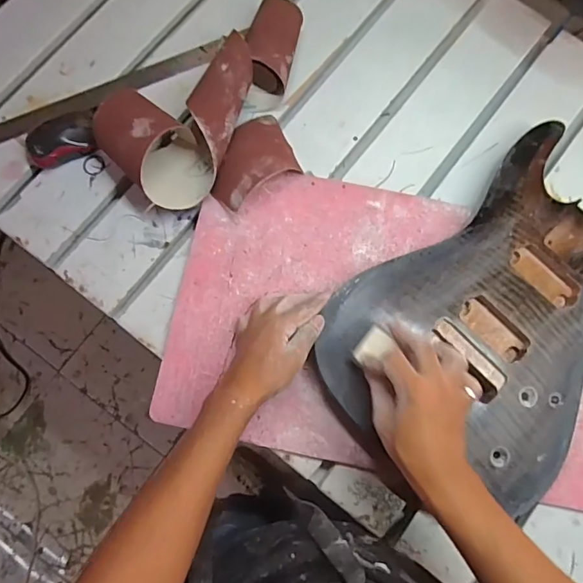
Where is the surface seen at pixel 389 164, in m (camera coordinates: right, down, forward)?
(0.127, -0.166, 0.611)

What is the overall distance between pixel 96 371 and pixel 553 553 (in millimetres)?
1173

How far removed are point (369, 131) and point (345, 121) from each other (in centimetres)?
3.5

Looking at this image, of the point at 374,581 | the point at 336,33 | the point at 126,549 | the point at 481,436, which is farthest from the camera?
the point at 336,33

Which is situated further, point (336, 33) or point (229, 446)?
point (336, 33)

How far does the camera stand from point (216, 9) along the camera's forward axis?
0.647 meters

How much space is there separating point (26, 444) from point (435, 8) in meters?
1.399

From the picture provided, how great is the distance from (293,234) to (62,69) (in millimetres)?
391

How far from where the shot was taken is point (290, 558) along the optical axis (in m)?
0.432

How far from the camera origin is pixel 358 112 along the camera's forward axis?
62.3cm

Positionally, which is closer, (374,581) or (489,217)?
(374,581)

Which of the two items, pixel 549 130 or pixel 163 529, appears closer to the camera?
pixel 163 529

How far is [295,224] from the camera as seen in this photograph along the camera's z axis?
0.574 metres

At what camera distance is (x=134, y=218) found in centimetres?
58.1

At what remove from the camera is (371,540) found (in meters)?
0.516

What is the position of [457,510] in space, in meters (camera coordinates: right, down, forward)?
(0.140, 0.185, 0.388)

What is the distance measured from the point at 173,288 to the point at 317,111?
0.984ft

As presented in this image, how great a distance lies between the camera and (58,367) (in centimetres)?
132.0

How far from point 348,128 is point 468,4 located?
25.9 centimetres

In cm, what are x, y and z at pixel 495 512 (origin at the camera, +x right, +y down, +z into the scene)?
(17.0, 18.5, 38.5)

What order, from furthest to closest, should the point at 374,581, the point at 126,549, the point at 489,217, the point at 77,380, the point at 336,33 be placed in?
the point at 77,380
the point at 336,33
the point at 489,217
the point at 374,581
the point at 126,549

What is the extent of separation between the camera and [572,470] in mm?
527

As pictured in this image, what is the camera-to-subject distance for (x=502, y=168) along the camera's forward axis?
22.11 inches
